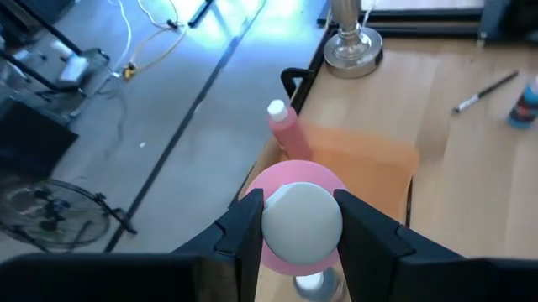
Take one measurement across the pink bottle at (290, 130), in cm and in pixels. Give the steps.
Actual span ≈ 4.4 cm
Opposite edges: (275, 137), (300, 126)
Span in pixels = √((300 - 275)² + (137 - 126)²) = 27 px
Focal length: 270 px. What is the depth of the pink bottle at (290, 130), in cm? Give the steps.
Depth = focal length × actual span / span in pixels = 270 × 4.4 / 27 = 44.0 cm
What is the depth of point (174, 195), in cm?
173.0
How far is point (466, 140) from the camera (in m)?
0.46
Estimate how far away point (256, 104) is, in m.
1.89
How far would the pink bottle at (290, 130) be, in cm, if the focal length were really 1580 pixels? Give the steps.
Depth = focal length × actual span / span in pixels = 1580 × 4.4 / 27 = 257.5 cm
